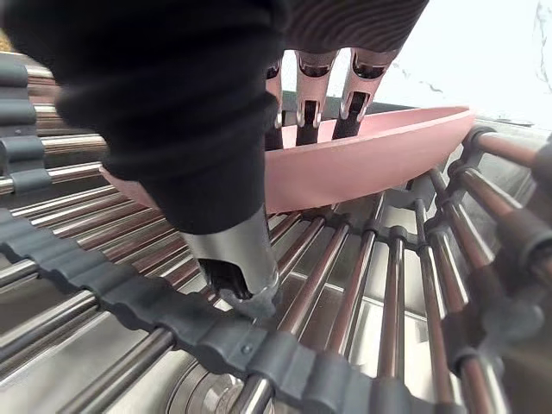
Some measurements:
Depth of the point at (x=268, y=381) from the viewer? 70 mm
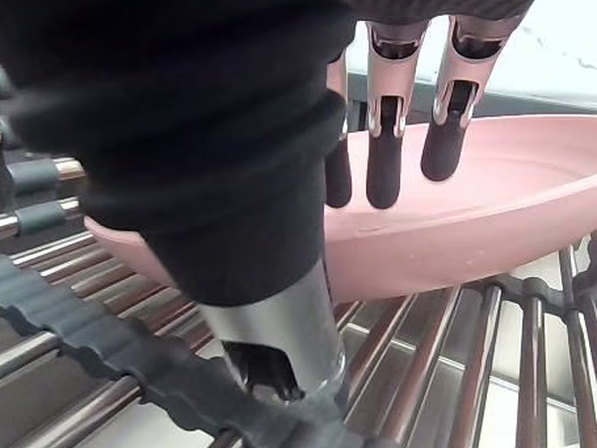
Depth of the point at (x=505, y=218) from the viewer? 84 mm
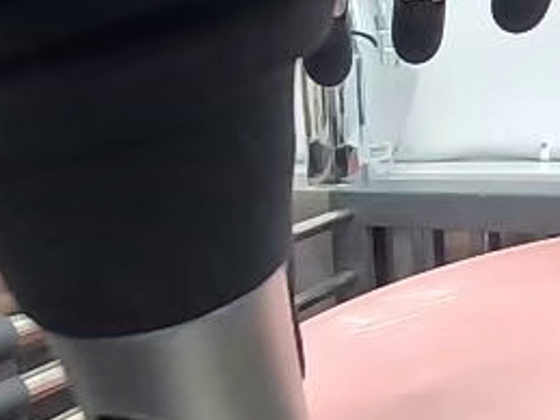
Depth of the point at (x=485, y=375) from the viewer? 220 mm
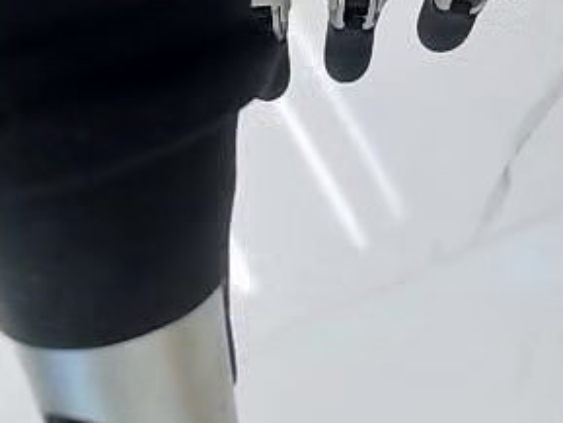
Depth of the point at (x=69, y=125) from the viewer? 50 mm
